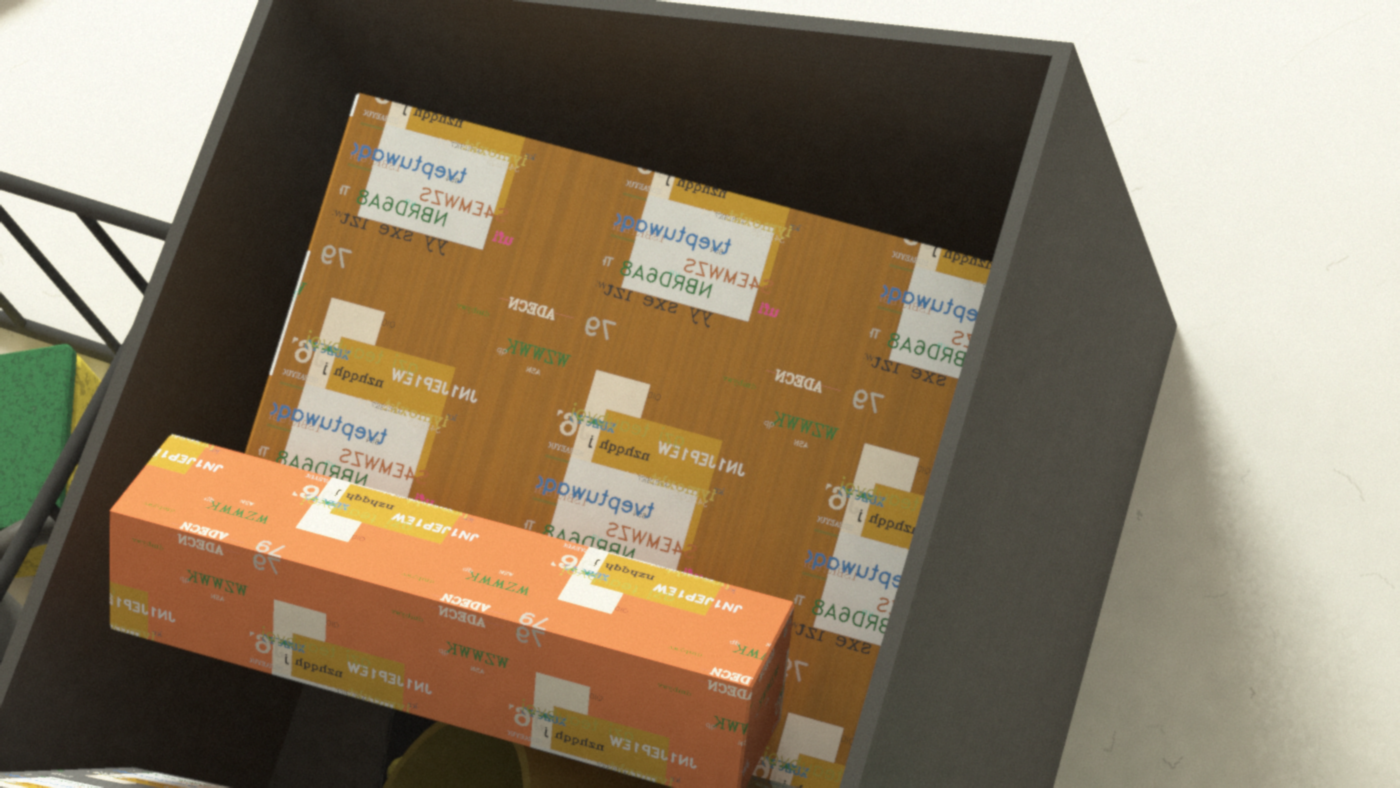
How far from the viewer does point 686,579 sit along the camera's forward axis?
1069mm

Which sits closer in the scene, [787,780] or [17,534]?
[787,780]

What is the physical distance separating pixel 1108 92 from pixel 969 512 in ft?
0.880

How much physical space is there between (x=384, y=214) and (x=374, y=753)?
0.214 metres

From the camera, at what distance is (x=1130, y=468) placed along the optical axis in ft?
3.997

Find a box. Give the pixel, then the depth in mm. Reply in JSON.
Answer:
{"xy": [631, 378], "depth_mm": 1110}

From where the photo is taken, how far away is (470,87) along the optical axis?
122.9 cm

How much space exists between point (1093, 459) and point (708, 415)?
0.138 meters

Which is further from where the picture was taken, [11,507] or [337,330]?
[11,507]

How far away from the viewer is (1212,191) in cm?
126.7

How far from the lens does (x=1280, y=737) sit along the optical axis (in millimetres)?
1172

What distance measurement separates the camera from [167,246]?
45.72 inches

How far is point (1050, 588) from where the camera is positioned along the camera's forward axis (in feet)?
3.786

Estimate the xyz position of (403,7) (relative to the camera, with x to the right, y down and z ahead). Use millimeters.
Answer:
(-91, -119, 1193)

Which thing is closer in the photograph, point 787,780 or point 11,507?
point 787,780

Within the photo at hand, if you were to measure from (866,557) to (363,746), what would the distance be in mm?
233

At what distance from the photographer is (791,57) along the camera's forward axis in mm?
1150

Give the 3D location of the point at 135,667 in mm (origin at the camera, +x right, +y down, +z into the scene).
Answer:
(-170, 83, 1170)
